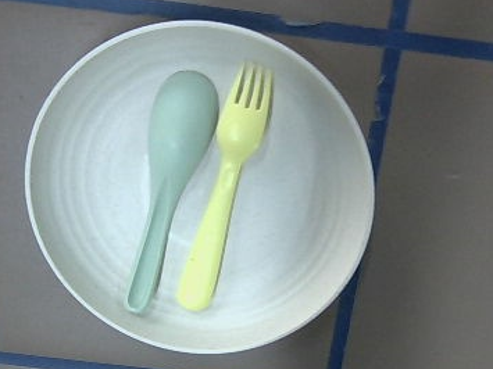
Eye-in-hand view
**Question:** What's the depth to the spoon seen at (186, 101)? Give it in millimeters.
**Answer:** 365 millimeters.

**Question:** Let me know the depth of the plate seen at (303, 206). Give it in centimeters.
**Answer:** 39.9 centimeters.

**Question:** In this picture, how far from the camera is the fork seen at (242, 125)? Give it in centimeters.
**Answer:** 36.5 centimeters.

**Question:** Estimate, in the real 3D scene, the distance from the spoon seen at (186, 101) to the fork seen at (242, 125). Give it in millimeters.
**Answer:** 34 millimeters.

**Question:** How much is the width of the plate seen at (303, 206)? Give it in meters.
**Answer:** 0.197 meters.

